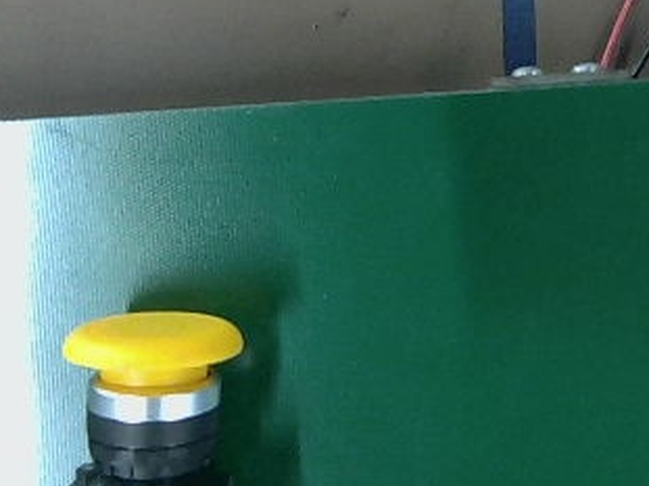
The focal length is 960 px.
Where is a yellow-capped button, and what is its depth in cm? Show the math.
Location: (142, 351)
Edges: (63, 352), (241, 352)
Span in the image = 241 - 63 = 178 px
Physical span ≈ 4.2 cm
Distance from the camera = focal length · physical span / span in the image = 960 · 4.2 / 178 = 22.7 cm
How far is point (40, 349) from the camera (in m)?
0.24
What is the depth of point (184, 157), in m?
0.24
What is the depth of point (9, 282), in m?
0.24
